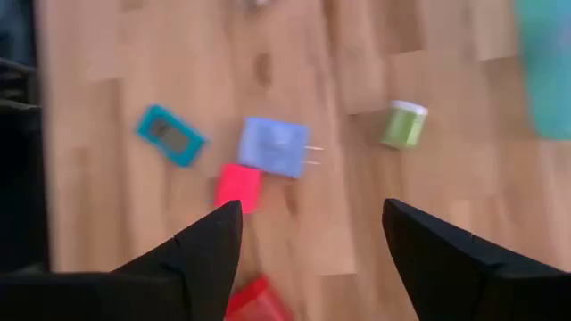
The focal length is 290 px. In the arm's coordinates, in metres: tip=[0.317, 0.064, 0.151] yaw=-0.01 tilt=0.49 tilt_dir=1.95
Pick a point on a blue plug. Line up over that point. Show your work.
Blue plug: at (275, 147)
Spot straight below the gripper: (338, 196)
Offset right in the picture ≈ -0.051 m
Offset up in the picture ≈ 0.042 m
Picture right, in the arm's axes = (cos(yaw), sin(yaw)) = (cos(-0.01), sin(-0.01)) = (1.000, -0.010)
Picture up, in the arm's axes = (-sin(yaw), cos(yaw)) = (0.010, 1.000)
Move = offset right * picture right + offset up * picture up = -0.051 * (1.000, -0.010) + 0.042 * (0.010, 1.000) = (-0.051, 0.043) m
Target = tip + move = (0.317, 0.064) + (-0.051, 0.043) = (0.266, 0.107) m
Length of the move = sqrt((-0.051)^2 + 0.043^2) = 0.067 m
Lined up before moving (within 0.02 m)? 0.067 >= 0.02, so no
